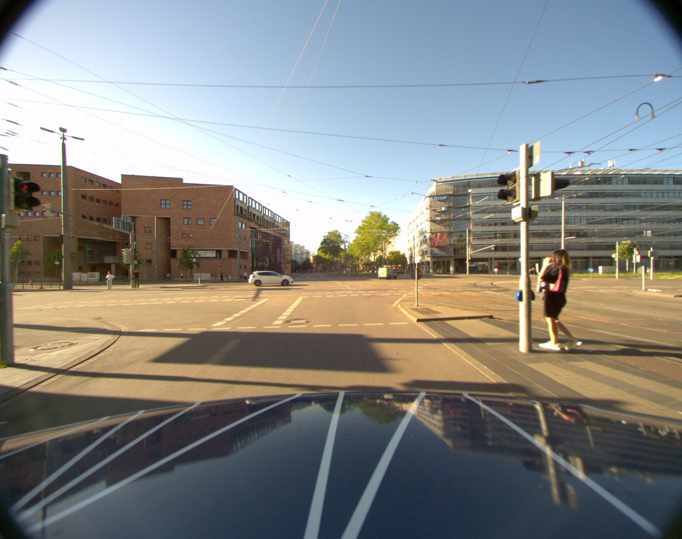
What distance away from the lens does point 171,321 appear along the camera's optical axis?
847cm

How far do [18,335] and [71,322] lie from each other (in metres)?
1.64

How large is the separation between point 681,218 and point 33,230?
14265cm

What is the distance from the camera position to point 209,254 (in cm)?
5087

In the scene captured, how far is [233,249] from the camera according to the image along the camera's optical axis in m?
53.3

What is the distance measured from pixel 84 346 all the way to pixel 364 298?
34.7 ft

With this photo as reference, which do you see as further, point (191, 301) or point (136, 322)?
point (191, 301)

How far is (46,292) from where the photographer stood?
20.9 metres

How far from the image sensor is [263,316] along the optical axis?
29.0 ft

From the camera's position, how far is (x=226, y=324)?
775 cm

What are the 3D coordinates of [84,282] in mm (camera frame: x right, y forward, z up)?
(-33453, 31028, -1358)

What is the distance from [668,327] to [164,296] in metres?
23.1

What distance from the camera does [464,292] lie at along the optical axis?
1595 cm

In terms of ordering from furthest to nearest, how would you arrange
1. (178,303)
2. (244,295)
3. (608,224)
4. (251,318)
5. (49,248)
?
(608,224) > (49,248) > (244,295) > (178,303) > (251,318)

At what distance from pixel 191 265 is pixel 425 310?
157 feet

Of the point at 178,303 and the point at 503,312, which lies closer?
the point at 503,312

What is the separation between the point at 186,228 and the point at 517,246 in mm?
77138

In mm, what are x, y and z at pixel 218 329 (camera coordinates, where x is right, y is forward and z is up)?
(-3693, 7123, -1717)

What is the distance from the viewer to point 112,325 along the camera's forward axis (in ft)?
26.6

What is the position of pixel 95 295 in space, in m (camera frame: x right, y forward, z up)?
(-18.13, 17.61, -1.75)

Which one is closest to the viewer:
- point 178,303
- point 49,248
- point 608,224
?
point 178,303

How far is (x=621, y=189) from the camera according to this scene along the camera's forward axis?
5997cm

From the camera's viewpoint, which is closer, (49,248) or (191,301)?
(191,301)
